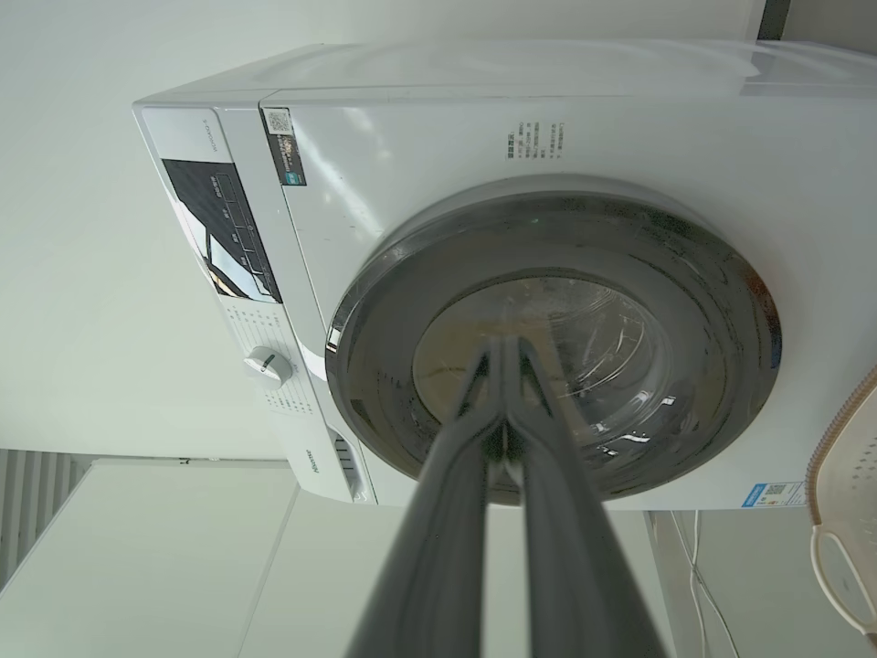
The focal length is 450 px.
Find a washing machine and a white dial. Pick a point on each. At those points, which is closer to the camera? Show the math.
Washing machine: at (593, 176), depth ≈ 39.2 cm
White dial: at (268, 366), depth ≈ 54.1 cm
Depths: 39.2 < 54.1
Closer to the camera: washing machine
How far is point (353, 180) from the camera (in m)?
0.401
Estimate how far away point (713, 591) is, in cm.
113.4
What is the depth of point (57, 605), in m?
1.237
